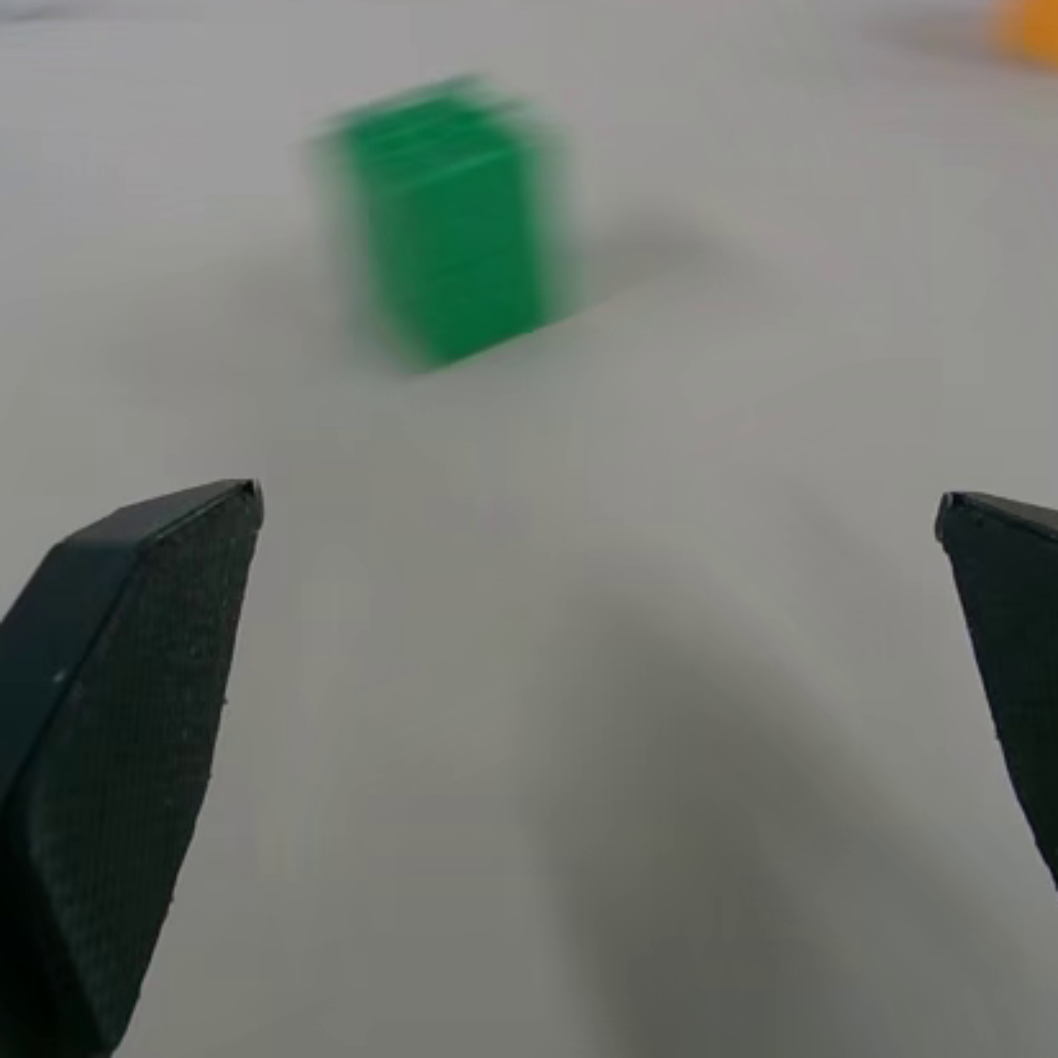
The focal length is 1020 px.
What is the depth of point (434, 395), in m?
0.177
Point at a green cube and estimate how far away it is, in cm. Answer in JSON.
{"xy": [452, 224], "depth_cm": 17.5}
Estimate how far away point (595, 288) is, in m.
0.196
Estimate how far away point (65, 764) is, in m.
0.061
